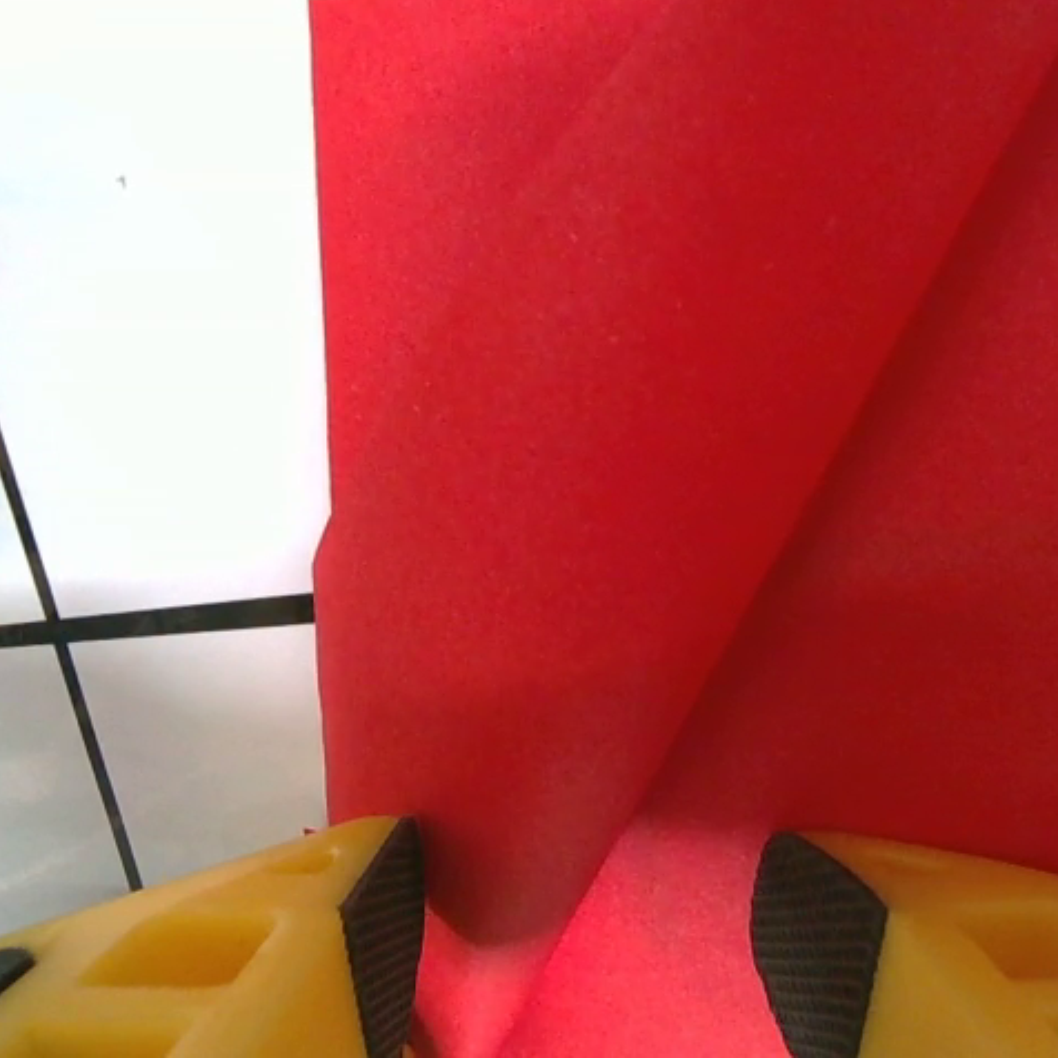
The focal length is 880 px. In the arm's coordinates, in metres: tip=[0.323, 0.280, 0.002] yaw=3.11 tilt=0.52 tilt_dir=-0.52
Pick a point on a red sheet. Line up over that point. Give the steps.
Red sheet: at (634, 234)
Spot straight below the gripper: (612, 858)
Error right in the image ≈ 0.009 m
Error up in the image ≈ 0.061 m
Image right, in the arm's axes = (cos(yaw), sin(yaw)) = (cos(3.11), sin(3.11)) = (-1.000, 0.032)
Image up, in the arm's axes = (-sin(yaw), cos(yaw)) = (-0.032, -1.000)
Move = error right × image right + error up × image up = 0.009 × (-1.000, 0.032) + 0.061 × (-0.032, -1.000) = (-0.011, -0.061) m
Target = tip + move = (0.323, 0.280) + (-0.011, -0.061) = (0.312, 0.219) m
Length of the move = √((-0.011)² + (-0.061)²) = 0.062 m
Lined up before moving (within 0.02 m)? 0.062 ≥ 0.02, so no
